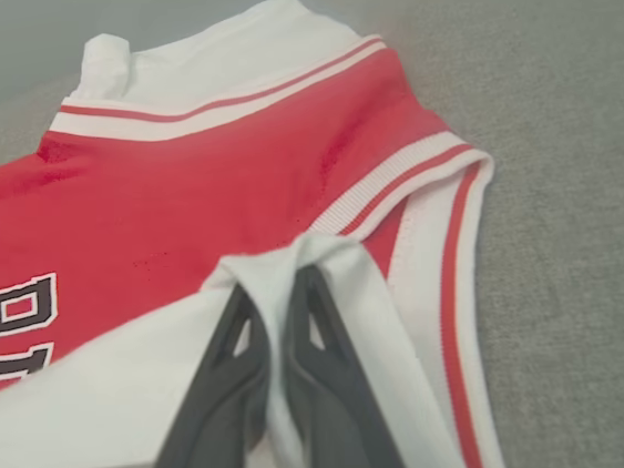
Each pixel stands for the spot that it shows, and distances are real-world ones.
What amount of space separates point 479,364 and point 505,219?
0.044m

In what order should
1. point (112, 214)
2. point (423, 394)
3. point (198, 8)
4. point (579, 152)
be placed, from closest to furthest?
point (423, 394)
point (579, 152)
point (112, 214)
point (198, 8)

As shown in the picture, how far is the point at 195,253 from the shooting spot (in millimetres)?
174

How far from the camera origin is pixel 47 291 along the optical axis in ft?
0.632

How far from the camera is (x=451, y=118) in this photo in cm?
18.1

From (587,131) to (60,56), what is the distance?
0.692 meters

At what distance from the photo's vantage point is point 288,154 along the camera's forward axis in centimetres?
18.5

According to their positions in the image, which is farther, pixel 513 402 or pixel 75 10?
pixel 75 10

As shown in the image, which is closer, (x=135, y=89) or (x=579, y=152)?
(x=579, y=152)

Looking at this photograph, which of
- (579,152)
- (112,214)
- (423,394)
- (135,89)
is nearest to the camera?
(423,394)

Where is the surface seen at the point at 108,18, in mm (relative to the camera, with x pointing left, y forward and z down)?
(246, 641, -260)

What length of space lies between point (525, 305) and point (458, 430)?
36 mm

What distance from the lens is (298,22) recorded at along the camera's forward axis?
0.258m

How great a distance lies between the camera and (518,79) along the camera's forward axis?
183mm

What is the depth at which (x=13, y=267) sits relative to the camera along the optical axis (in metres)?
0.209

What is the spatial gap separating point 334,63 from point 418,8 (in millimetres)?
53

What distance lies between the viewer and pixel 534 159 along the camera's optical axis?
0.160m

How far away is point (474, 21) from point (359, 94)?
0.063 metres

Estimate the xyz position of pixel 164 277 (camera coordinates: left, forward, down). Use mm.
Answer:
(47, 172, 14)

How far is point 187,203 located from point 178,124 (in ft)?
0.156

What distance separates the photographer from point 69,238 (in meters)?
0.206

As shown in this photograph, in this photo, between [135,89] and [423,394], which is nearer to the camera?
[423,394]

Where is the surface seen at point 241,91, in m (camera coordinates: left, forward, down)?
(0.030, 0.223, -0.058)
